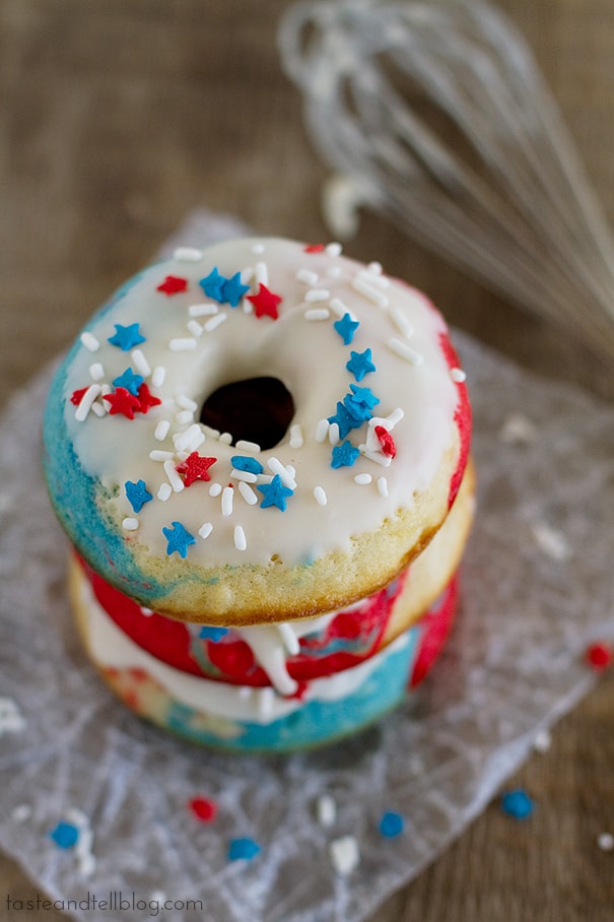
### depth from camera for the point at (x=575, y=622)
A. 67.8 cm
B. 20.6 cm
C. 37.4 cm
C.

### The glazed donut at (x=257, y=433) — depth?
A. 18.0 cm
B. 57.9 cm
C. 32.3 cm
C.

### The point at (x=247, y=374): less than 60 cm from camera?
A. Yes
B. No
A.

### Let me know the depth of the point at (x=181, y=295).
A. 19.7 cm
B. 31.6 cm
B.

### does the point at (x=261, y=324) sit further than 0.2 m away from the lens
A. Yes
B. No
A.

